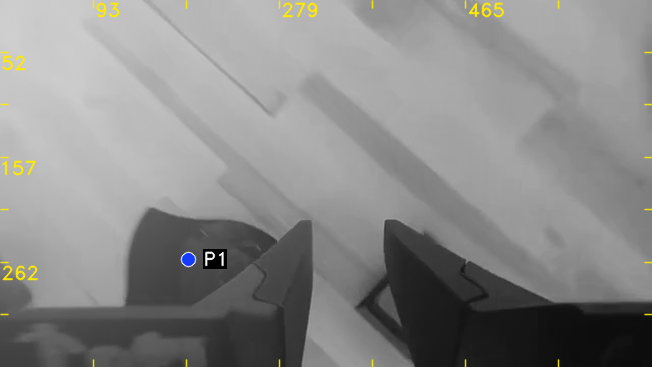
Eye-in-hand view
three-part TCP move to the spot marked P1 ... 10.0 cm to the left / 6.9 cm down / 8.9 cm forward
